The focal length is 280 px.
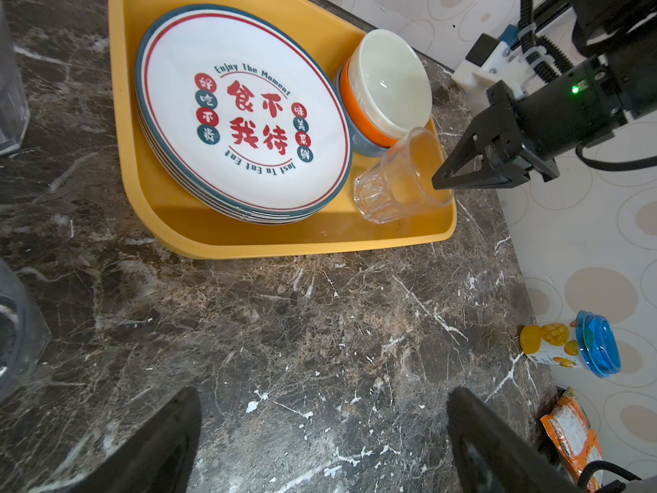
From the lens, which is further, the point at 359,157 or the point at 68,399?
the point at 359,157

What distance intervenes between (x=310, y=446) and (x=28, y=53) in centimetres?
37.3

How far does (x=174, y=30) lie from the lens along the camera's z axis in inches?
9.02

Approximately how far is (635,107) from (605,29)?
0.187 feet

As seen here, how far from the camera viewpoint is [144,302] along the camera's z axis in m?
0.206

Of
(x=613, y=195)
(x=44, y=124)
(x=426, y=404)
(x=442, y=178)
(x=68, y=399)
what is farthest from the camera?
(x=613, y=195)

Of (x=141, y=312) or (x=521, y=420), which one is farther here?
(x=521, y=420)

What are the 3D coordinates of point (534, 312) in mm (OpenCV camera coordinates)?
(472, 142, 639)

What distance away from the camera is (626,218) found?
0.522 meters

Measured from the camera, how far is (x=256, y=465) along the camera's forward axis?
22.3cm

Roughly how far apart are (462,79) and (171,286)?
34.6cm

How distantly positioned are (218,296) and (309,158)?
15.7 centimetres

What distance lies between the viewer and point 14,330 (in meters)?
0.166

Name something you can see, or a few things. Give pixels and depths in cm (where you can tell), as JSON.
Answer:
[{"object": "clear ribbed cup", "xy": [398, 179]}, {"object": "yellow-orange plastic bin", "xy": [274, 247], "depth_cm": 19.7}]

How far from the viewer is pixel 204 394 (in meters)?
0.215

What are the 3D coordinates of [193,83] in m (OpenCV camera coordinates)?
(-0.119, -0.134, 0.241)

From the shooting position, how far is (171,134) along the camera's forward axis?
21.0 cm

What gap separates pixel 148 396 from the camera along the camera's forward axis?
7.67 inches
